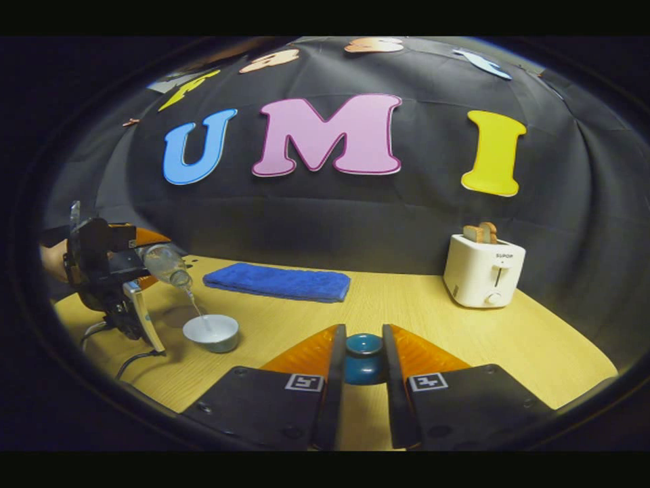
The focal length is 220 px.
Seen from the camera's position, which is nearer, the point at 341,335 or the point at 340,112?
the point at 341,335

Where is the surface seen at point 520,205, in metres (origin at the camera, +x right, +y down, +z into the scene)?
(0.547, -0.133, 0.420)

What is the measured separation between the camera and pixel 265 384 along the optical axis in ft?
0.214

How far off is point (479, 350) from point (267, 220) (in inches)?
24.66

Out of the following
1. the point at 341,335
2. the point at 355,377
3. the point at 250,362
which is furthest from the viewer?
the point at 250,362

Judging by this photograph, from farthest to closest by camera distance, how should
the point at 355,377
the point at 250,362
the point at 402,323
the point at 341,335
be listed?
the point at 402,323 > the point at 250,362 > the point at 341,335 > the point at 355,377

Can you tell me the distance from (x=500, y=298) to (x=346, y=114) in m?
0.637

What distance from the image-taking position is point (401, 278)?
1.850 ft

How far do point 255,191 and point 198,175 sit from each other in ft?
0.834

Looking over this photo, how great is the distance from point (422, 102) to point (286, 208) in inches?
20.76

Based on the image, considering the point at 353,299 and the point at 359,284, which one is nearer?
the point at 353,299

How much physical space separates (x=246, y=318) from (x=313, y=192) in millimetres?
390

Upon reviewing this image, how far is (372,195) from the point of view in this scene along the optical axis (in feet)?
1.764

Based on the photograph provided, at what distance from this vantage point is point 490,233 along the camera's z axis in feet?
1.194

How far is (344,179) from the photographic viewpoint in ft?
1.778

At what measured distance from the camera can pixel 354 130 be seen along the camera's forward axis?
50.0 centimetres

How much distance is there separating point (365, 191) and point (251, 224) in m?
0.360

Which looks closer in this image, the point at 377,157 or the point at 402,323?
the point at 402,323

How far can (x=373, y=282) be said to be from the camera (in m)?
0.545

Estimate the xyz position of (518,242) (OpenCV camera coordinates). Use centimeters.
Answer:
(56.2, -1.1, 44.9)

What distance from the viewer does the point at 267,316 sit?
1.277 feet

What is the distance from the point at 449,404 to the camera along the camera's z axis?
43 millimetres

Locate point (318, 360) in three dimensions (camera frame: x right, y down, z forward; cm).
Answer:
(-0.6, 6.6, 9.4)
